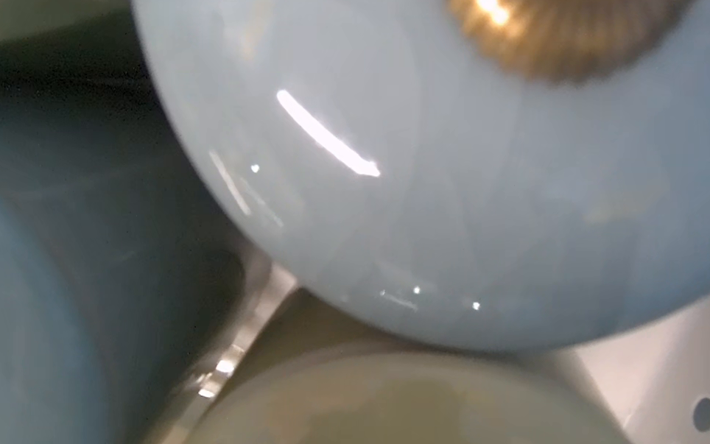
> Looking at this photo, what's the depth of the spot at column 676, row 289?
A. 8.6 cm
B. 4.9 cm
B
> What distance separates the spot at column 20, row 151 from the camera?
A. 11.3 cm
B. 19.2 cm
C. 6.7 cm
C
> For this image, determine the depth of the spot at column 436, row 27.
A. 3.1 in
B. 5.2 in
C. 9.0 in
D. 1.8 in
D
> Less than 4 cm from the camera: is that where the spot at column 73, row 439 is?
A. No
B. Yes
A
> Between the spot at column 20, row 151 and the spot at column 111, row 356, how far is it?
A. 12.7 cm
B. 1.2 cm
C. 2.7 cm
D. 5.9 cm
C
